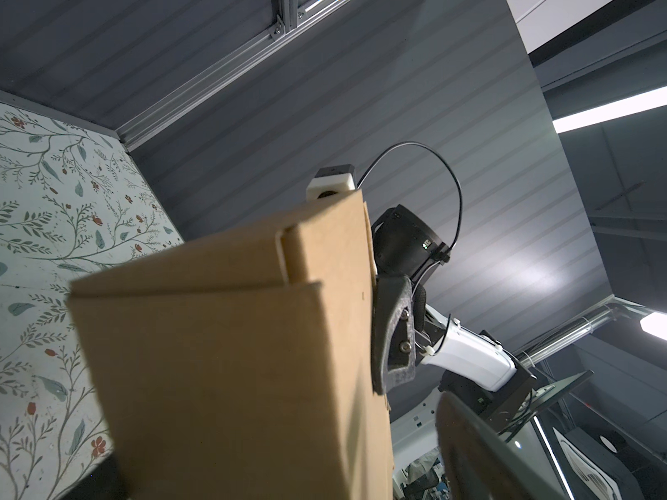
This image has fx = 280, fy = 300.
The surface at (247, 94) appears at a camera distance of 65.6 centimetres.
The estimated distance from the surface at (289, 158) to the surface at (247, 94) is 16.9 centimetres.
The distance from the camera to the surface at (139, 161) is 65.0 centimetres.
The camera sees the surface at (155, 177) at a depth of 66.0 centimetres.
